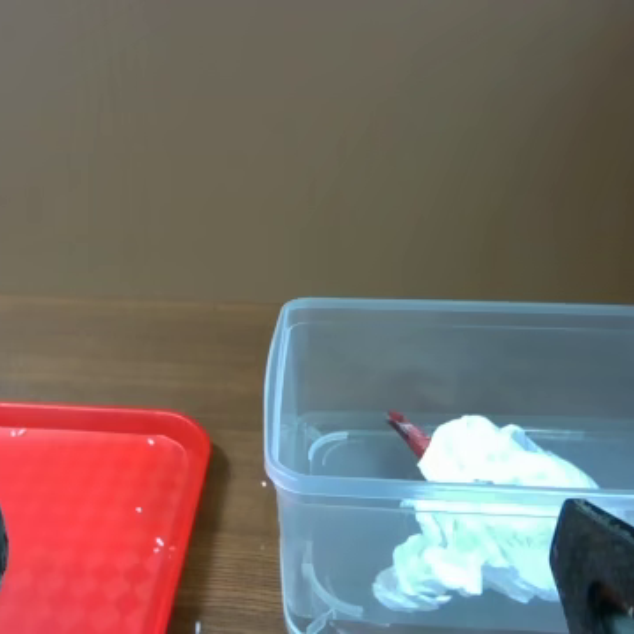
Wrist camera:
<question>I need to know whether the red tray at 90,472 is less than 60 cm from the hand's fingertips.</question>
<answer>yes</answer>
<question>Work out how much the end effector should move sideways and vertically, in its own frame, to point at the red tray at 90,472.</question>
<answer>left: 12.7 cm, then down: 18.3 cm</answer>
